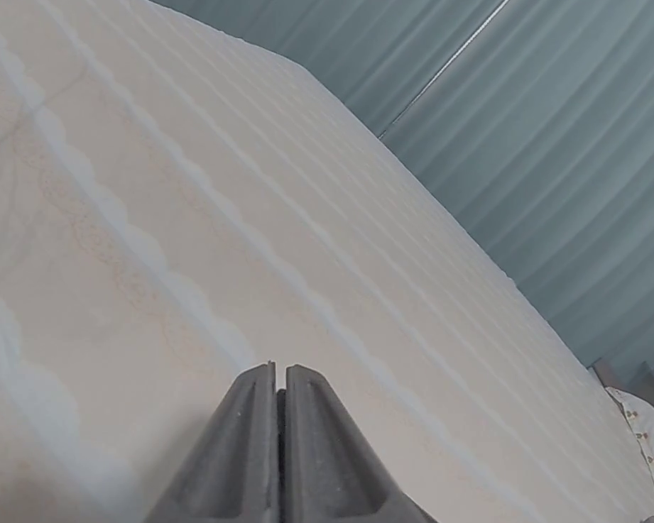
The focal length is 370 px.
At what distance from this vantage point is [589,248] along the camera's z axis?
1273mm

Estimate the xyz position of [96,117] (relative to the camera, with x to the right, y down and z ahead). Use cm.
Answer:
(-13.6, -8.1, 18.0)

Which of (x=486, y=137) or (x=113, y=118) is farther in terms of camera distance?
(x=486, y=137)

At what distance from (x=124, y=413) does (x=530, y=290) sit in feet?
5.04

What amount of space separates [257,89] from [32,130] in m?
0.40

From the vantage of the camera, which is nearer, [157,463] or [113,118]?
[157,463]

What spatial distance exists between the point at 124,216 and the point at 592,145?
1.50 m

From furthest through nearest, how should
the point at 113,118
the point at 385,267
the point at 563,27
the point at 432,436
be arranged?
the point at 563,27 > the point at 385,267 > the point at 432,436 > the point at 113,118

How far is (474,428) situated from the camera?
275mm

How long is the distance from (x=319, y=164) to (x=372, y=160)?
0.32m

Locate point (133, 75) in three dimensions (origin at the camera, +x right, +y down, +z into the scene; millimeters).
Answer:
(-153, -144, 244)

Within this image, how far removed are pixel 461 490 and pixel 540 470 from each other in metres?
0.17

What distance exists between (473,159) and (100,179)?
133.2 centimetres

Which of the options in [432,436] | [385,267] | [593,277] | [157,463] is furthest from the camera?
[593,277]

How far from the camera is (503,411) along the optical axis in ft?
1.11

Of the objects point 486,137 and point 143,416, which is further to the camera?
point 486,137

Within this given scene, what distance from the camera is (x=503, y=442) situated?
29.6 centimetres

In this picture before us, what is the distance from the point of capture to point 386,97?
1274 millimetres

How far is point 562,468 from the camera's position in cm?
35.9

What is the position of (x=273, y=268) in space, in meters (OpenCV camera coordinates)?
(-0.032, 0.005, 0.223)

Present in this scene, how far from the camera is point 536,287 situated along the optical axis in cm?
137.1

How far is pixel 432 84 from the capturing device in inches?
48.01

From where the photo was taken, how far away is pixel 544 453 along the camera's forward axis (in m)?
0.35
